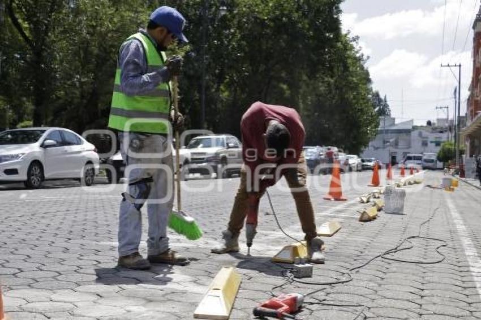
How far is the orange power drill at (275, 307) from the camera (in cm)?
355.5
